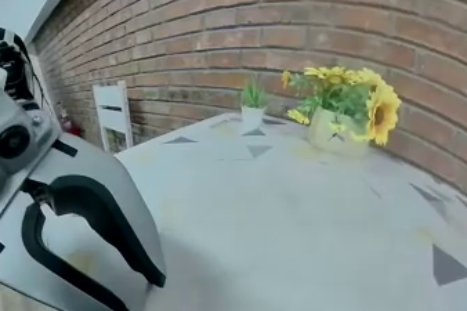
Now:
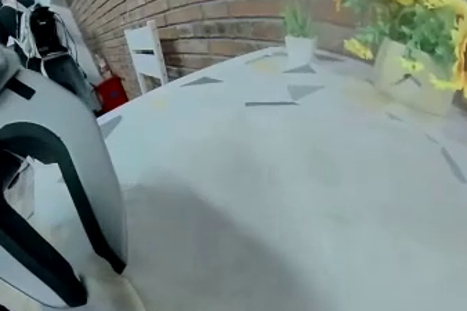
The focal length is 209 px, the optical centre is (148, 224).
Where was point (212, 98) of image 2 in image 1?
[193, 155]
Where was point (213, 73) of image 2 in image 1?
[187, 134]
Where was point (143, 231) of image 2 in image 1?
[177, 249]
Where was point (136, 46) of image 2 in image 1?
[104, 102]
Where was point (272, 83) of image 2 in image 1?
[236, 144]
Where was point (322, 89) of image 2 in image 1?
[273, 148]
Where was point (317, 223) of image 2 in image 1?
[290, 233]
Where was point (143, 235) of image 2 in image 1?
[178, 252]
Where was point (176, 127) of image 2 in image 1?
[173, 176]
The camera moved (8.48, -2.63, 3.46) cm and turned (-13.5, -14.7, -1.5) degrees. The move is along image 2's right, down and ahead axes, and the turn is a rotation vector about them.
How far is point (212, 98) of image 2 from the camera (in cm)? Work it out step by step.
In image 1: (193, 155)
Lens distortion: too large to triangulate
Estimated depth ≈ 26.1 cm
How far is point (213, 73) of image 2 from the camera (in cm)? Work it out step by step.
In image 1: (187, 134)
Lens distortion: too large to triangulate
Estimated depth ≈ 32.5 cm
